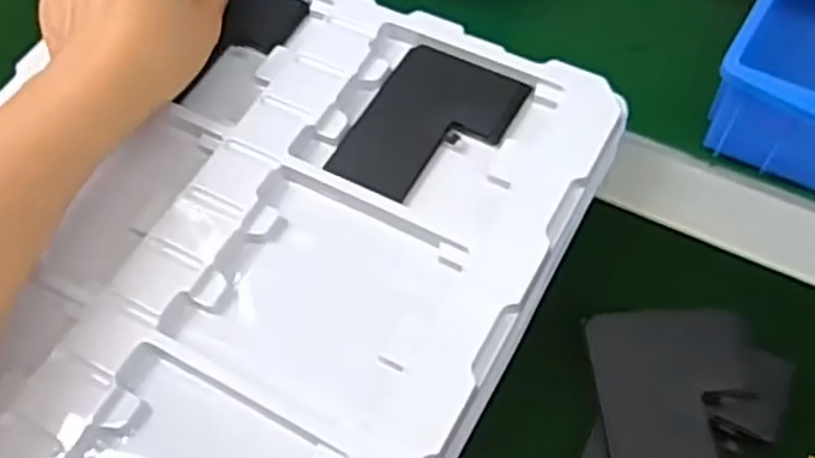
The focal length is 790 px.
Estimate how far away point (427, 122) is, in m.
0.376
